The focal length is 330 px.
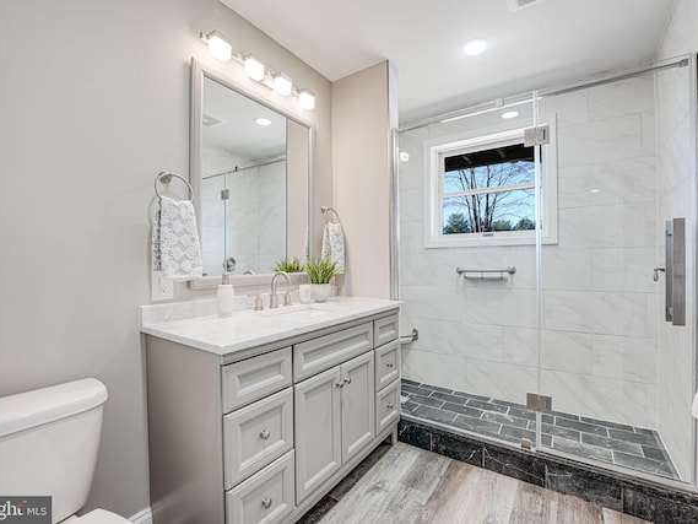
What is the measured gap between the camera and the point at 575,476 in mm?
1595

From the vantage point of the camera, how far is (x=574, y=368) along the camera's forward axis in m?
2.28

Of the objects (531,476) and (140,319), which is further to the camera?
(531,476)

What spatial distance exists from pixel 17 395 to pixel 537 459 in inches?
87.1

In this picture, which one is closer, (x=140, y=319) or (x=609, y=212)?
(x=140, y=319)

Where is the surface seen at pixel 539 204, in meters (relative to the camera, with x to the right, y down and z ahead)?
(1.25, -0.38, 2.13)

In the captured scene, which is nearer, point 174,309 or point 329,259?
point 174,309

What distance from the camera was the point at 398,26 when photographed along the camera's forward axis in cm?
189

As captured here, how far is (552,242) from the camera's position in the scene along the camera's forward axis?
2.34m

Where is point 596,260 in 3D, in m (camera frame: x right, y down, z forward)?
(1.70, -0.01, 2.20)

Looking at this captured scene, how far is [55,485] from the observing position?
984 mm

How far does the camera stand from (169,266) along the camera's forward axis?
55.5 inches

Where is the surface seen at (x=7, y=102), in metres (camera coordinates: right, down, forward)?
(-1.10, -0.51, 1.10)

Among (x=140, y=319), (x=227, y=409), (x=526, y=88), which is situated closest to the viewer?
(x=227, y=409)

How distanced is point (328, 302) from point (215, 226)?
0.83 m

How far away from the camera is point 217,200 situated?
171 cm

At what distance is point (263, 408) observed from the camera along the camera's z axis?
122cm

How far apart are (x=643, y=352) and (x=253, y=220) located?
8.47 feet

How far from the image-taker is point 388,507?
1.55 m

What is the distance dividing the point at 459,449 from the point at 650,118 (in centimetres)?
236

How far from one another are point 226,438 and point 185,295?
741 millimetres

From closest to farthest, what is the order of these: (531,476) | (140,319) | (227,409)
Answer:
(227,409)
(140,319)
(531,476)

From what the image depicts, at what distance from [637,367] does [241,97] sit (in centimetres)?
295
